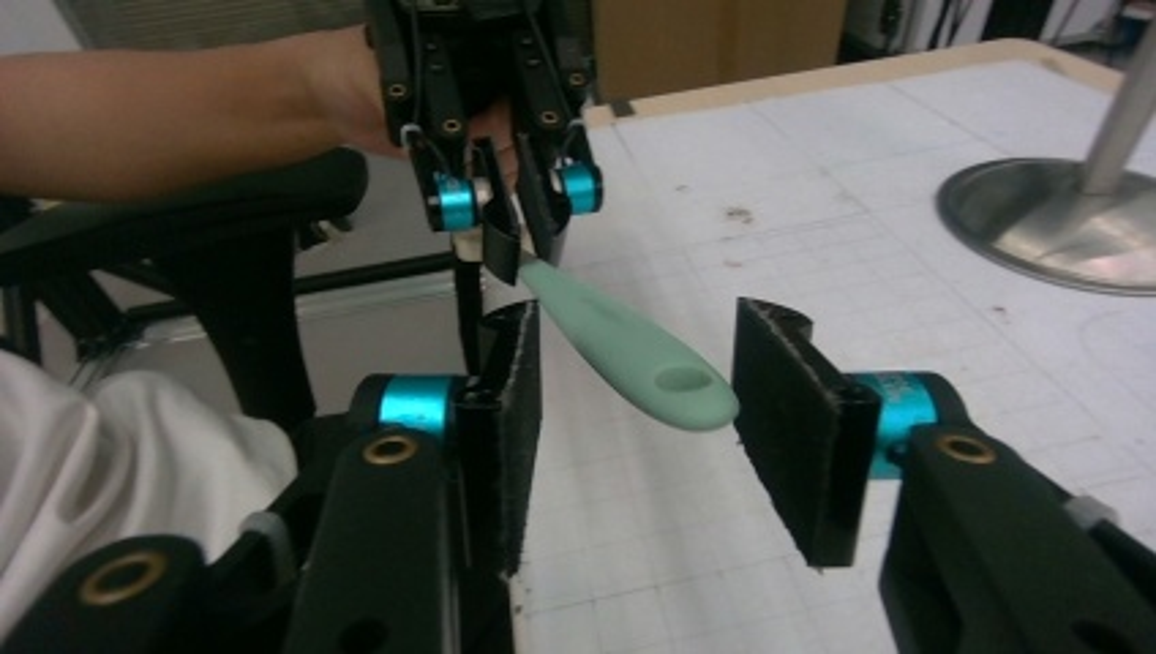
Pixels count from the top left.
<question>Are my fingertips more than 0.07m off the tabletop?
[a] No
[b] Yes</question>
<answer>[b] Yes</answer>
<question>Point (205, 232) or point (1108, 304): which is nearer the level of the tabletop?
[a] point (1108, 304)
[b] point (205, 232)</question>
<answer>[a] point (1108, 304)</answer>
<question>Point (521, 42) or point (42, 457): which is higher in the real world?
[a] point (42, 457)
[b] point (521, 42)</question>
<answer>[b] point (521, 42)</answer>
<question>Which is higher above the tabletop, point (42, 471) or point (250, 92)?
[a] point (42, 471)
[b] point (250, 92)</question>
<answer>[b] point (250, 92)</answer>
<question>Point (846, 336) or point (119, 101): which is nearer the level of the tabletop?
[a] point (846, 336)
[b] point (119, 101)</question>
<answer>[a] point (846, 336)</answer>
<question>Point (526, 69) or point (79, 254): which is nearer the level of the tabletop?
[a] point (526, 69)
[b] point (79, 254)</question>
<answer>[b] point (79, 254)</answer>
